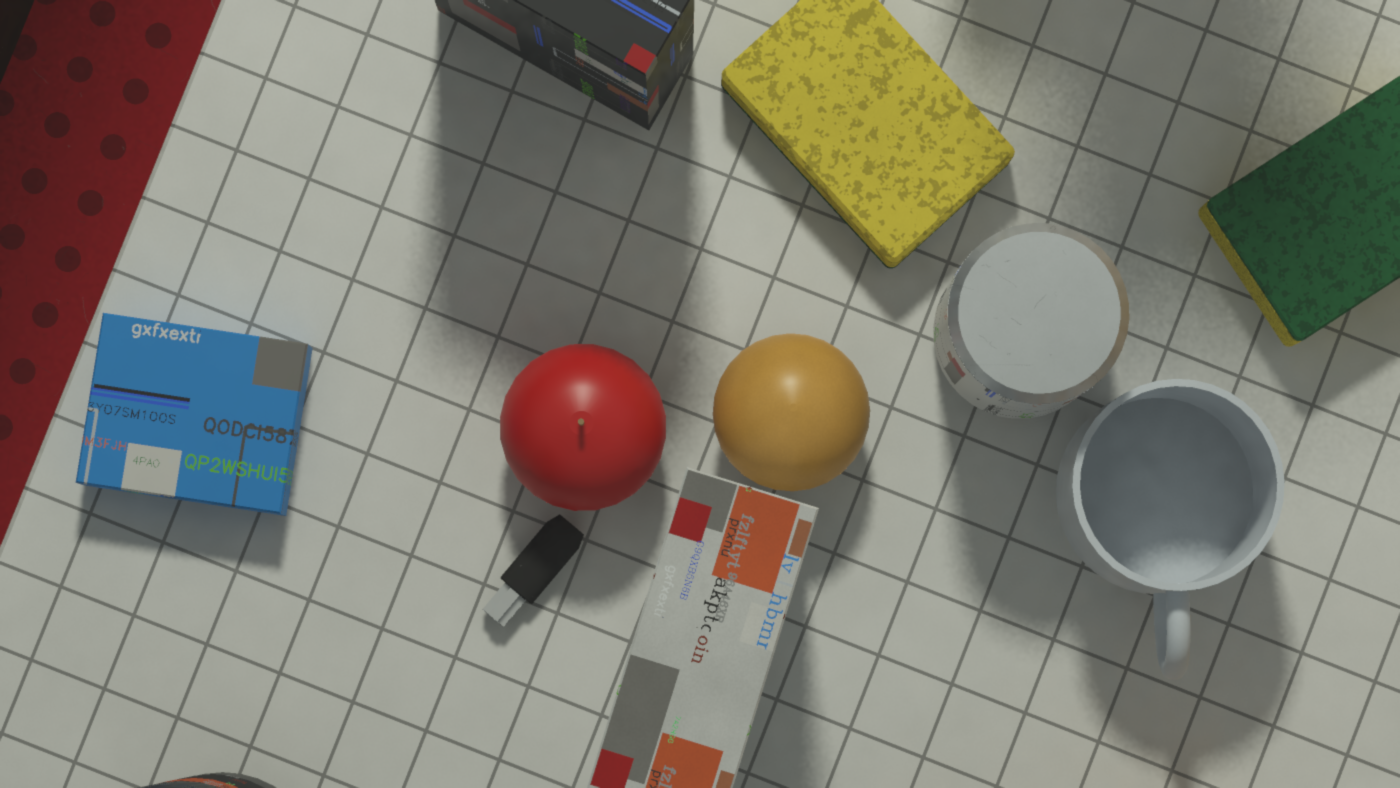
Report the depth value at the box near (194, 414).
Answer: 1.85 m
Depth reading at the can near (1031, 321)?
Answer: 1.77 m
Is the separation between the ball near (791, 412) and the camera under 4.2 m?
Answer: Yes
